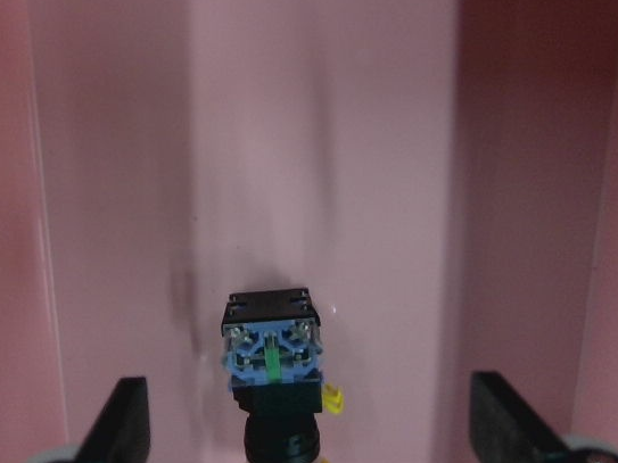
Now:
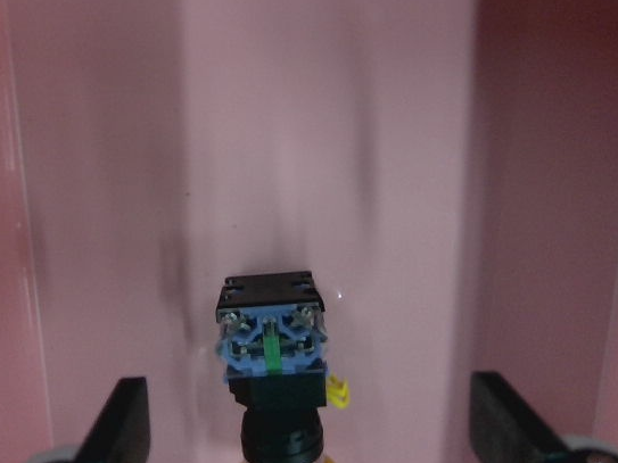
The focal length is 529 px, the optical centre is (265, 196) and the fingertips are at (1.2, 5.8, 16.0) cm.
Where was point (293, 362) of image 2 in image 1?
[291, 372]
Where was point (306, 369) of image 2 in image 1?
[304, 378]
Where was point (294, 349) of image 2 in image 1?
[292, 360]
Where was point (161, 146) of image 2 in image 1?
[171, 176]
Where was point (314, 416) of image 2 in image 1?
[311, 422]
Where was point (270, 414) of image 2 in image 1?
[270, 420]
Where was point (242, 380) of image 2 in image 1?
[246, 389]
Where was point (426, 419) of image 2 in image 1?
[414, 424]
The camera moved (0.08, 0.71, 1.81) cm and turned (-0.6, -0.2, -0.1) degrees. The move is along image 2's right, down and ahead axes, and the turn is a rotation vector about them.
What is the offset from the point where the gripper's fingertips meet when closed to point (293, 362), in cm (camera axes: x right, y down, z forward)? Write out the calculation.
In image 1: (291, 372)
Lens distortion: small
Without the rotation = (291, 372) rotated by (0.6, 0.2, 0.1) degrees = (292, 366)
Disparity in y = 366 - 362 = 4 px, too small to triangulate
Depth ≈ 16.8 cm
Right of the camera = (x - centre x) * depth / focal length = (293 - 265) * 16.8 / 529 = 0.9 cm
Down from the camera = (y - centre y) * depth / focal length = (362 - 196) * 16.8 / 529 = 5.3 cm
From the fingertips = (right, down, depth) - fingertips = (0.9, 5.3, 16.8) - (1.2, 5.8, 16.0) = (-0.3, -0.5, 0.8) cm
If I closed now, would that point be between the fingertips? maybe
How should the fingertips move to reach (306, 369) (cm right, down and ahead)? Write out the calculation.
In image 1: (304, 378)
Lens distortion: small
Without the rotation = (304, 378) rotated by (0.6, 0.2, 0.1) degrees = (305, 372)
Disparity in y = 372 - 369 = 3 px, too small to triangulate
Depth ≈ 16.8 cm
Right of the camera = (x - centre x) * depth / focal length = (306 - 265) * 16.8 / 529 = 1.3 cm
Down from the camera = (y - centre y) * depth / focal length = (369 - 196) * 16.8 / 529 = 5.5 cm
From the fingertips = (right, down, depth) - fingertips = (1.3, 5.5, 16.8) - (1.2, 5.8, 16.0) = (0.1, -0.3, 0.8) cm
If I closed now, would that point be between the fingertips? maybe
